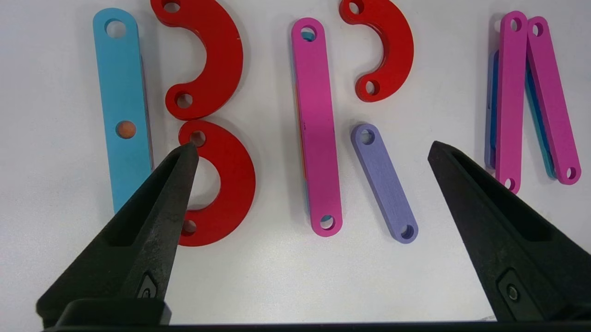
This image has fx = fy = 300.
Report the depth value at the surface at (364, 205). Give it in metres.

0.201 metres.

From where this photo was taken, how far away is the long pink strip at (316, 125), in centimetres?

18.2 centimetres.

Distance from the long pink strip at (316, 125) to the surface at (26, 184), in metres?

0.161 metres.

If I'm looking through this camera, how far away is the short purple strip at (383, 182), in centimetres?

19.5 centimetres.

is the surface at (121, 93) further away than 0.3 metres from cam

Nope.

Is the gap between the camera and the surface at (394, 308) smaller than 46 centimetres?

Yep.

